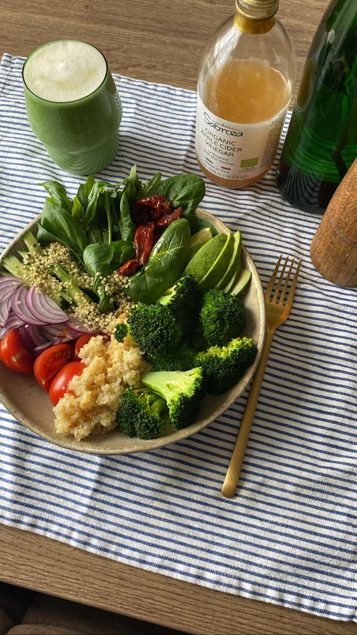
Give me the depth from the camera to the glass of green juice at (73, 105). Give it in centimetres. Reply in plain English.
The distance from the camera to the glass of green juice at (73, 105) comes out to 58.9 centimeters.
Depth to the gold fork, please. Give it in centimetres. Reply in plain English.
The gold fork lies at roughly 61.0 centimeters from the camera.
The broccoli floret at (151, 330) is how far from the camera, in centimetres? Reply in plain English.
The camera is separated from the broccoli floret at (151, 330) by 54.5 centimeters.
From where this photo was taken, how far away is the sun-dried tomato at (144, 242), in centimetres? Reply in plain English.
Relative to the camera, the sun-dried tomato at (144, 242) sits at a depth of 59.0 centimeters.
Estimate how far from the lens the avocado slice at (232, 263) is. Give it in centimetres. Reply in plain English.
Seen from the camera, the avocado slice at (232, 263) lies at a depth of 58.6 centimeters.
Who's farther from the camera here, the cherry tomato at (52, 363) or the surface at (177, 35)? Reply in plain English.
Between the cherry tomato at (52, 363) and the surface at (177, 35), the more distant from the lens is the surface at (177, 35).
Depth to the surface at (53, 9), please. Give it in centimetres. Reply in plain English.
From where the picture was taken, the surface at (53, 9) is about 75.6 centimeters away.
